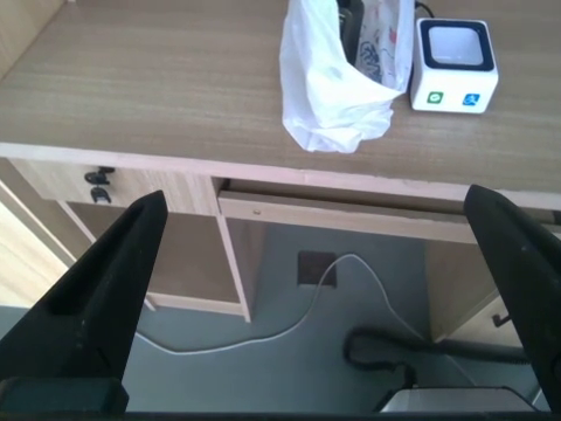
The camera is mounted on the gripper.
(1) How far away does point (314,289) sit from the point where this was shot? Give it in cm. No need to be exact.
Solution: Roughly 111 cm from the viewpoint.
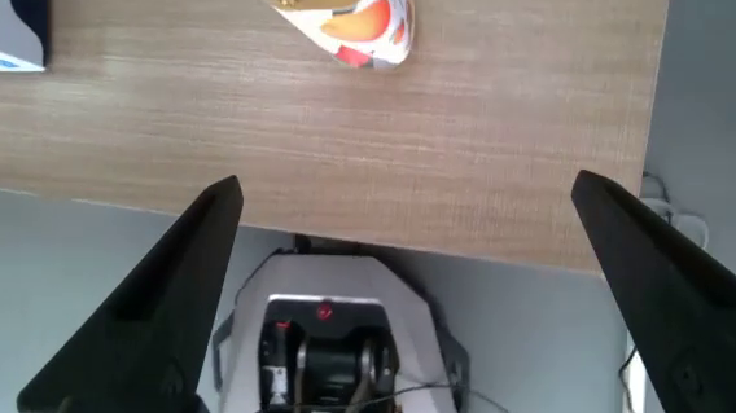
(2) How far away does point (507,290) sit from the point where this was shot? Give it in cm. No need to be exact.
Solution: Roughly 106 cm from the viewpoint.
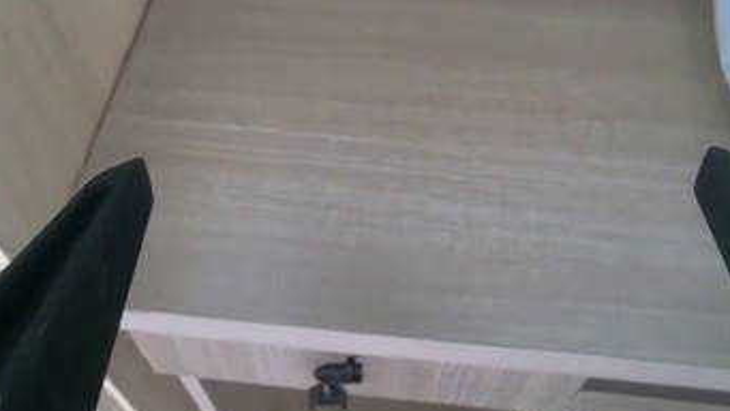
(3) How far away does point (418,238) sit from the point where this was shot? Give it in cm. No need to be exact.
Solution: Roughly 40 cm from the viewpoint.
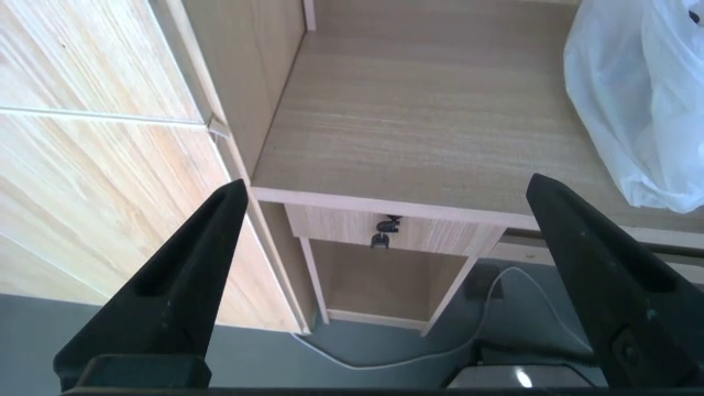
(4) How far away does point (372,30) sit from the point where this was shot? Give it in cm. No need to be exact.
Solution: Roughly 59 cm from the viewpoint.
